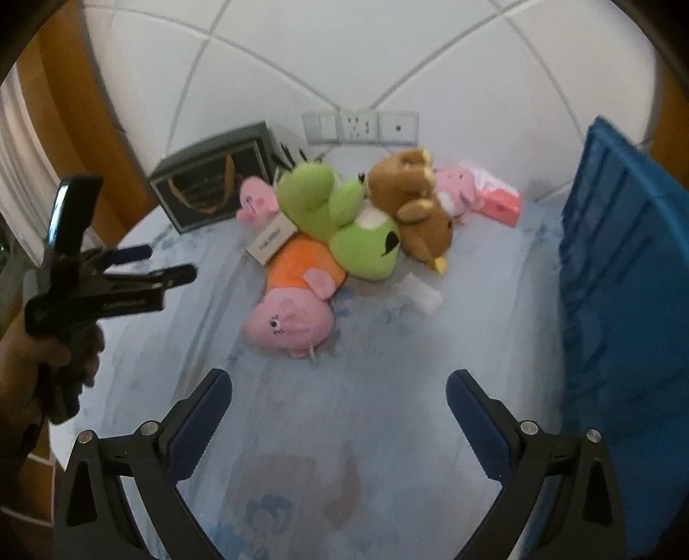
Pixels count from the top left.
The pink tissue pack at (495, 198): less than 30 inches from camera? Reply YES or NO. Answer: YES
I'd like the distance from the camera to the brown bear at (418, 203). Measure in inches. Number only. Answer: 12.3
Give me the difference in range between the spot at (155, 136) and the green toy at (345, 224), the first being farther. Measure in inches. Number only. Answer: 8.7
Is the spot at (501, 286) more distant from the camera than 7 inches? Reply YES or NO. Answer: YES
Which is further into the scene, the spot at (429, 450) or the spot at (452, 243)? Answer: spot at (452, 243)
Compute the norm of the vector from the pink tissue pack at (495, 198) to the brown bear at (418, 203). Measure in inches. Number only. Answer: 10.5
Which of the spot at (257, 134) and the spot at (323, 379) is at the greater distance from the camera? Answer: spot at (257, 134)
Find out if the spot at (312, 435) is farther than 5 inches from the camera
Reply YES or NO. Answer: YES
